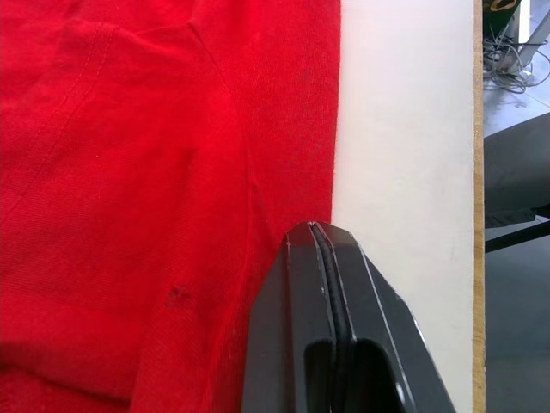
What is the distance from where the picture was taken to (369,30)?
0.15 meters

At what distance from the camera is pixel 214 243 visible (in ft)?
0.30

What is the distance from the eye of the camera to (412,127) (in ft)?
0.40

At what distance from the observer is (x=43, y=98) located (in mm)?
123

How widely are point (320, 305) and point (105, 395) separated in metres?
0.06

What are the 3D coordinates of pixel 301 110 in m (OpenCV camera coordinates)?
(0.009, -0.032, 0.114)

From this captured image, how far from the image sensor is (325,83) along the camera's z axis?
0.12m

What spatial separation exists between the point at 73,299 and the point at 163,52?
97 millimetres

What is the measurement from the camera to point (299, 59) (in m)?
0.12

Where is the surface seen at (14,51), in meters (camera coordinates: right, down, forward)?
(-0.109, -0.064, 0.141)

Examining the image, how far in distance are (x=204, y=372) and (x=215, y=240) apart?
33 millimetres

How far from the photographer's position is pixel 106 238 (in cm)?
9.8

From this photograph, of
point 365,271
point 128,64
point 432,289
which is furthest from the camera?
point 128,64

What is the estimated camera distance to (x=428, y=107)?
0.410 feet

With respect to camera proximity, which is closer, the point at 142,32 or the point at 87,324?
the point at 87,324

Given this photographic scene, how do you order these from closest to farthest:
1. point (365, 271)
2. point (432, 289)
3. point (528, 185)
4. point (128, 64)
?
point (365, 271) → point (432, 289) → point (128, 64) → point (528, 185)

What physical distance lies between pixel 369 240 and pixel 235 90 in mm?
68

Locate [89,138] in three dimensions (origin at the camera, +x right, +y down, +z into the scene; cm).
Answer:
(-6.3, -2.2, 11.5)

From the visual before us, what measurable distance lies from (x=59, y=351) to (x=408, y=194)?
106 mm

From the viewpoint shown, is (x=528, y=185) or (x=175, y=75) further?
(x=528, y=185)

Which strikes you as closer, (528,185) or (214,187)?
(214,187)

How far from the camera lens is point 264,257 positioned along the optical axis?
0.293ft

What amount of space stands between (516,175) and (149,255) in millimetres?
399
